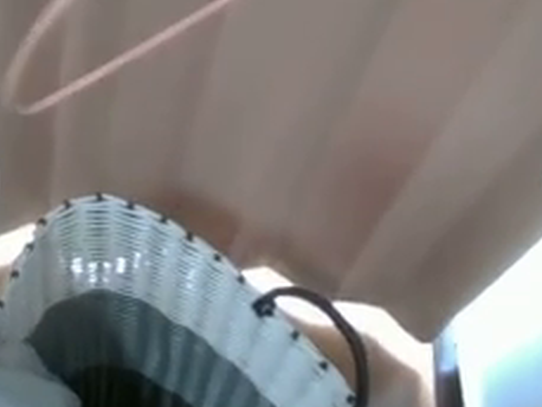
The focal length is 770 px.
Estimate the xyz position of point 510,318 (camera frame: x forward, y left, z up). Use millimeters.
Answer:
(1105, -331, -161)

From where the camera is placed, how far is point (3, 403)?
58.4 cm

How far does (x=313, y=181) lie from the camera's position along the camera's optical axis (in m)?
1.121

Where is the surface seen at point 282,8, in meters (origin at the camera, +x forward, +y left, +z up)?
(0.847, -0.011, 0.215)

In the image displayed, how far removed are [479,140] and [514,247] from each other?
0.558 feet

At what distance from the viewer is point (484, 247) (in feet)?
3.590

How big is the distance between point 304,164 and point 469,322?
0.367m

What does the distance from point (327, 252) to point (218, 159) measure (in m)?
0.277

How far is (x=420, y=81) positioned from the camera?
96.2 centimetres

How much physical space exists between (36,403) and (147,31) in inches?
16.98

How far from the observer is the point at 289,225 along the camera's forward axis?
1204 millimetres

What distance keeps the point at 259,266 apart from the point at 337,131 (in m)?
0.351

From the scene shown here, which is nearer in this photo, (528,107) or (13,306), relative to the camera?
(13,306)

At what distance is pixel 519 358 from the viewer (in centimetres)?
106.6

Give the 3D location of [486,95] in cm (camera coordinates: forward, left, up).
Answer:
(93.0, -25.3, 12.8)

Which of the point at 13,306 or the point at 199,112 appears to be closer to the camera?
the point at 13,306

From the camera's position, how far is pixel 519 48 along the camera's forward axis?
0.871 m

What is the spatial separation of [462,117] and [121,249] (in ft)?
1.501

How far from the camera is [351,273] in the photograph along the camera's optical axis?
4.103 feet

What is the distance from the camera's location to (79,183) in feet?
3.593
